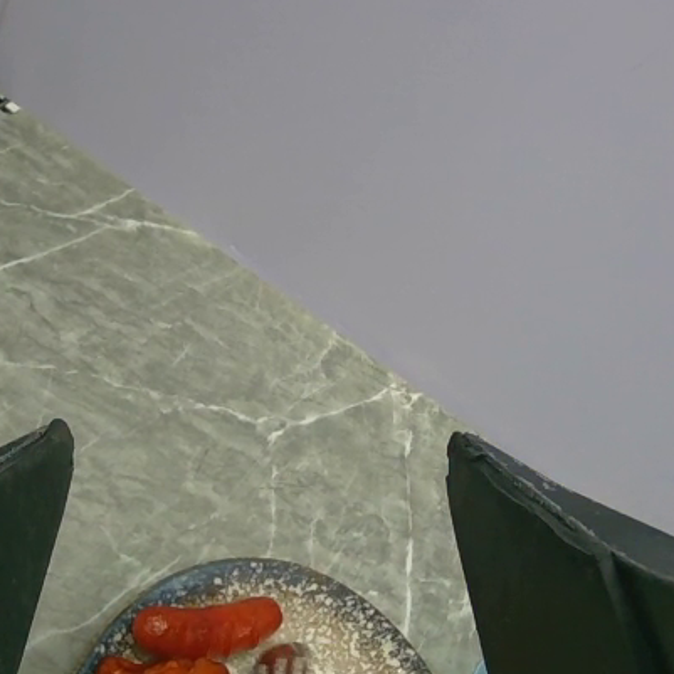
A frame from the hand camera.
Is the speckled plate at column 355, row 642 less than 10 cm from where the fingers end?
no
